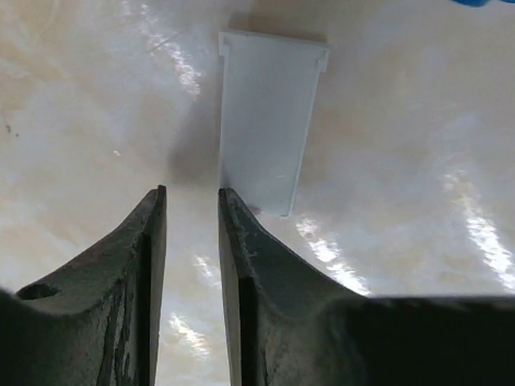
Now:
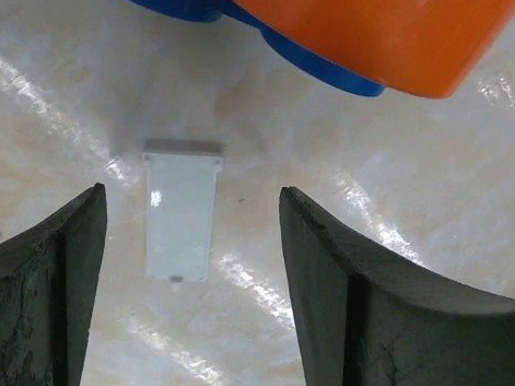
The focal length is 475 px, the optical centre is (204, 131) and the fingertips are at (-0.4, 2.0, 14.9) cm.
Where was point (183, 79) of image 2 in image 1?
out of view
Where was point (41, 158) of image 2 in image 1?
[47, 43]
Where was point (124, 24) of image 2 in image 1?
out of view
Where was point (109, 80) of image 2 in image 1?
out of view
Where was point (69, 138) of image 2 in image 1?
[80, 24]
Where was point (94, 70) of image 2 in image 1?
out of view
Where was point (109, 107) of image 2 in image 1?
out of view
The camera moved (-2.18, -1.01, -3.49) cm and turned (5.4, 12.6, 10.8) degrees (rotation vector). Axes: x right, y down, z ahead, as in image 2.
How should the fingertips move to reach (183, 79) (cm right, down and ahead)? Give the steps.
Match in image 1: out of view, so can't triangulate
Estimated depth ~ 14.6 cm
Right of the camera = (x - centre x) * depth / focal length = (183 - 204) * 14.6 / 475 = -0.6 cm
Down from the camera = (y - centre y) * depth / focal length = (79 - 131) * 14.6 / 475 = -1.6 cm
From the fingertips = (right, down, depth) - fingertips = (-0.6, -1.6, 14.6) - (-0.4, 2.0, 14.9) = (-0.2, -3.6, -0.3) cm
If I closed now, would that point be between the fingertips? no
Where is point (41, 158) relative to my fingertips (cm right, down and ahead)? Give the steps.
Match in image 1: (47, 43)
Lens distortion: small
Without the rotation = (47, 43) rotated by (-5.4, -12.6, -10.8) degrees = (-89, 126)
Shift in x = -89 - 41 = -130 px
Pixels from centre = -89 - 204 = -293 px
Depth = (focal length * move right - pixels from centre * move ahead) / shift = (475 * (-2.18) - (-293) * (-3.49)) / (-130) = (-1035.5 - 1022.57) / (-130) = -2058.07 / (-130) = 15.8 cm
Right of the camera = (x - centre x) * depth / focal length = (41 - 204) * 15.8 / 475 = -5.4 cm
Down from the camera = (y - centre y) * depth / focal length = (158 - 131) * 15.8 / 475 = 0.9 cm
From the fingertips = (right, down, depth) - fingertips = (-5.4, 0.9, 15.8) - (-0.4, 2.0, 14.9) = (-5.0, -1.1, 0.9) cm
If I closed now, would that point be between the fingertips? no
